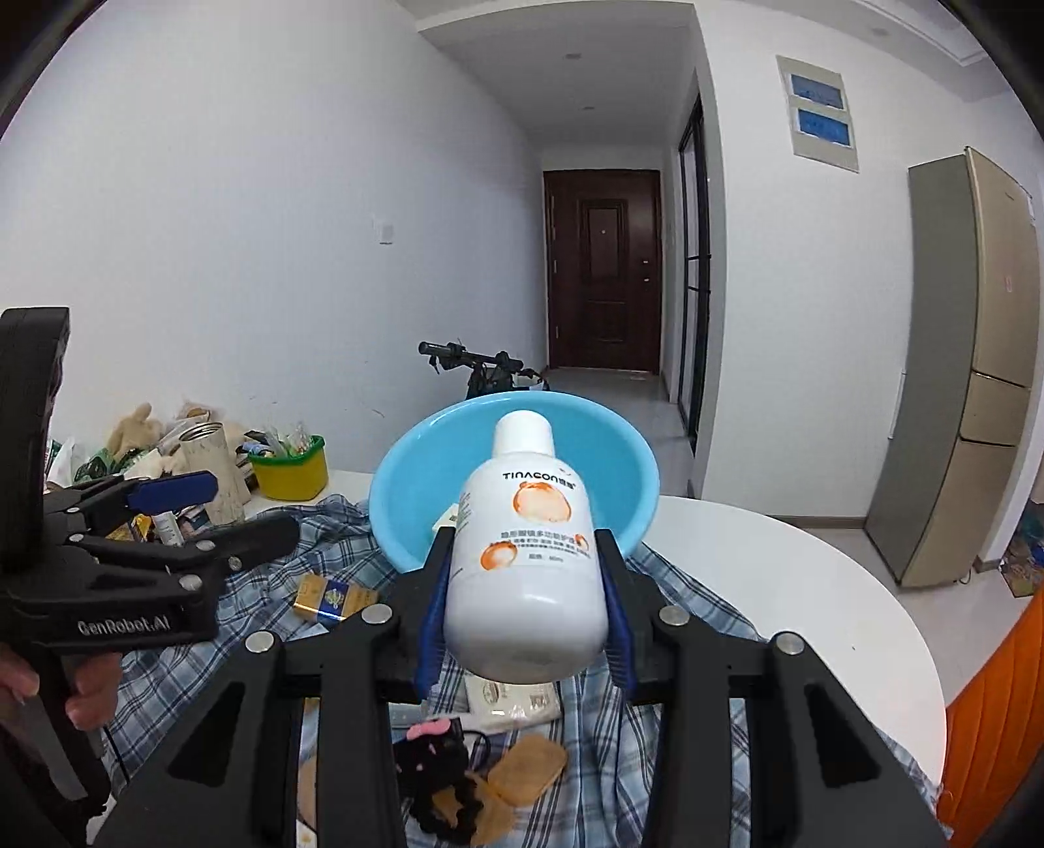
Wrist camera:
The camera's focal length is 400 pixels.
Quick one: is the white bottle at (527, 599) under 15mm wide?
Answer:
Nope.
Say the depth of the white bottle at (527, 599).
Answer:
The white bottle at (527, 599) is at a depth of 7.6cm.
